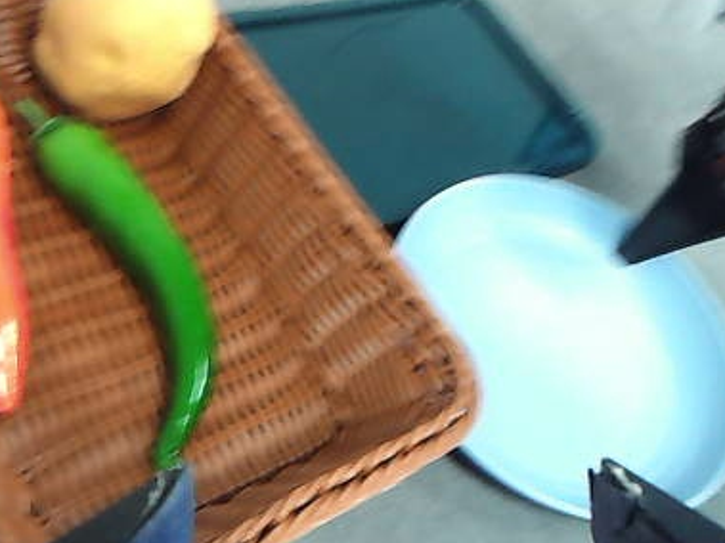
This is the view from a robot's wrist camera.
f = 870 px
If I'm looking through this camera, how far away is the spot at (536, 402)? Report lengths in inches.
16.9

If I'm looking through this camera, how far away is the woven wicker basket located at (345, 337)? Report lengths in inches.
14.9

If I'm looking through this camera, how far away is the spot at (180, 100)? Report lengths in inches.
16.5

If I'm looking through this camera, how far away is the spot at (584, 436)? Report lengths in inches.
16.8

